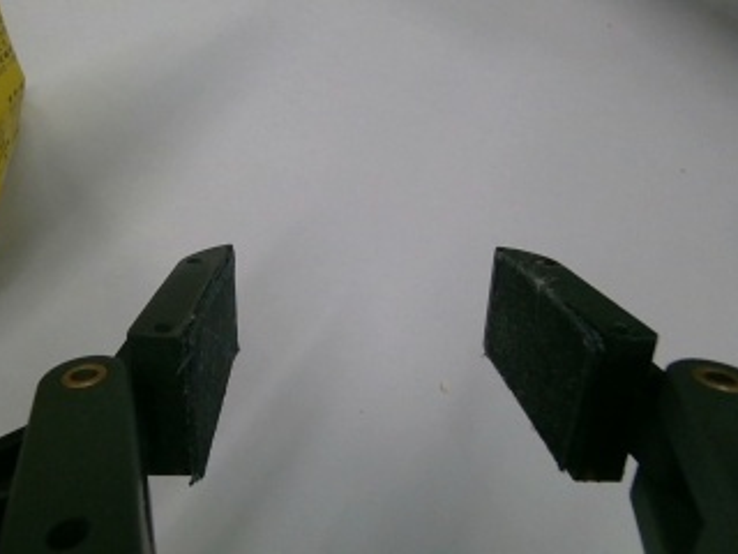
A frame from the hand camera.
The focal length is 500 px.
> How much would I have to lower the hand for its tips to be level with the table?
Around 2.8 in
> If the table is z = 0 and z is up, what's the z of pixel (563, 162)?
Around 0.0 in
